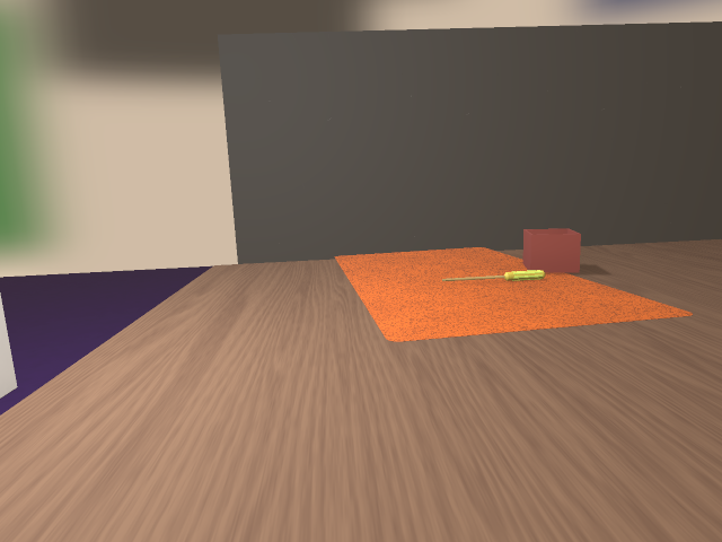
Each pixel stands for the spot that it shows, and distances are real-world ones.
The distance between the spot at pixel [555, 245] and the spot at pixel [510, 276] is 8.8 centimetres.
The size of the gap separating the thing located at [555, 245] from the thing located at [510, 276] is 3.5 centimetres.
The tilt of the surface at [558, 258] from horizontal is 90 degrees.
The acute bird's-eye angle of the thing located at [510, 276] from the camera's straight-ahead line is 86 degrees.
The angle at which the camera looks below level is 10 degrees.
